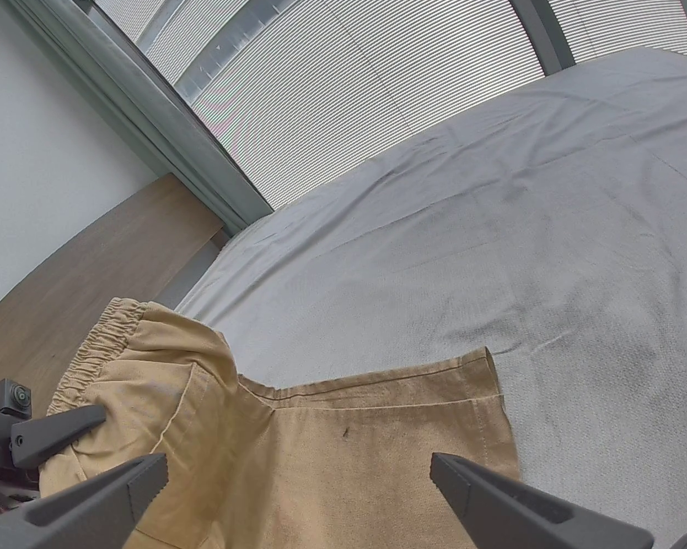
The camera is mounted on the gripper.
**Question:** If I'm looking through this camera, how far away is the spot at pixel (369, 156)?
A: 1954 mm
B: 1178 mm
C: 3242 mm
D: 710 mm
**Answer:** B

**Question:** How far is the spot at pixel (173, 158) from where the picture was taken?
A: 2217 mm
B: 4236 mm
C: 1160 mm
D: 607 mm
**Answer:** C

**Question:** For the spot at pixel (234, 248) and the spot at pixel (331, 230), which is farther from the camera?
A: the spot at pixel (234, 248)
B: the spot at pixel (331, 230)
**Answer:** A

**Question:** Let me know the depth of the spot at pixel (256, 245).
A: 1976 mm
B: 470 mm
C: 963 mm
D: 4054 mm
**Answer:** C

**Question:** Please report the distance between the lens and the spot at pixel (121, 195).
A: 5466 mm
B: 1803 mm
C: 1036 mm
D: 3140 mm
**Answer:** C

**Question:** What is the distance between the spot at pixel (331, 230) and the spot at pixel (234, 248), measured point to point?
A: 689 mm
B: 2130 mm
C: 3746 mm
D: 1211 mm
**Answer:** A

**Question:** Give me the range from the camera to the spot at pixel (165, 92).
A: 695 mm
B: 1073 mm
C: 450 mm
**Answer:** B

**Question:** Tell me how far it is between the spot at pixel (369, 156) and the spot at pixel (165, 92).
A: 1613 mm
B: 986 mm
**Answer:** B

